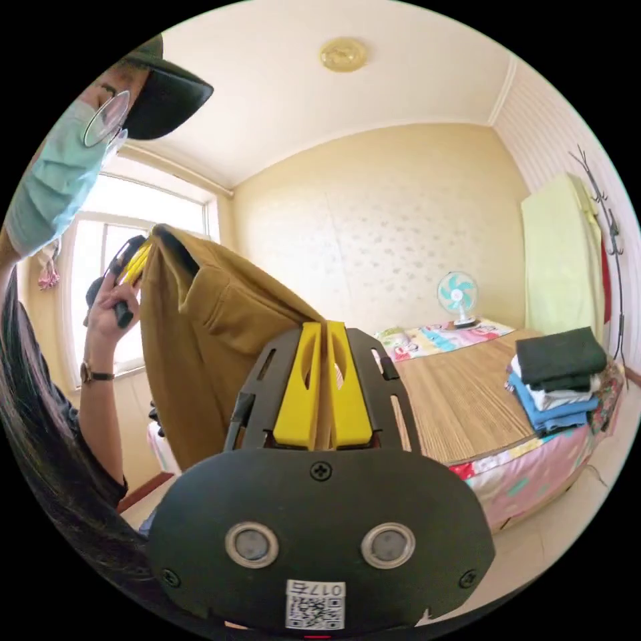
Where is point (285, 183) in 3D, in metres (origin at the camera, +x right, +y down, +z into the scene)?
(-0.535, -2.210, 2.379)

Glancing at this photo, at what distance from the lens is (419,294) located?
201.3cm

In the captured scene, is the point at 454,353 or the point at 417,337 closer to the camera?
the point at 454,353

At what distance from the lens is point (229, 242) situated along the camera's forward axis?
2689 mm

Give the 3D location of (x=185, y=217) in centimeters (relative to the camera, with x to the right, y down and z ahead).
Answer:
(-210.9, -171.3, 218.1)

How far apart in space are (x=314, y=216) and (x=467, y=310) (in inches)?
87.24

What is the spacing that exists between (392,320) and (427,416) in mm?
1706

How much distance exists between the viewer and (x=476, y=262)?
171.5cm

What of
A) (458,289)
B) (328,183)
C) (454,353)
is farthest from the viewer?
(328,183)

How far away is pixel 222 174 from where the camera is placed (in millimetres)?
2268

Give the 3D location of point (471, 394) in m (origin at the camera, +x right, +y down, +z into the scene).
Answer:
(0.614, 0.274, 0.580)

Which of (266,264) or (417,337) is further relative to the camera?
(266,264)

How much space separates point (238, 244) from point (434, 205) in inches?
117.93

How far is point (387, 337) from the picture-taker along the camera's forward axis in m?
1.801

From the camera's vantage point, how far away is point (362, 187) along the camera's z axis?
2025 millimetres

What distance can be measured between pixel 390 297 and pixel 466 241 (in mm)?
1226

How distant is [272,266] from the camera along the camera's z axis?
2628 mm

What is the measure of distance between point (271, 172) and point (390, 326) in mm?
3071

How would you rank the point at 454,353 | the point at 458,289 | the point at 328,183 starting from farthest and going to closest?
the point at 328,183 > the point at 458,289 > the point at 454,353

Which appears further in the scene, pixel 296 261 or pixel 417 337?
pixel 296 261

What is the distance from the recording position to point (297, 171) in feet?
7.495

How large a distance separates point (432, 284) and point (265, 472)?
2.392 m

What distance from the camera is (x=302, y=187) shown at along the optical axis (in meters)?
2.297
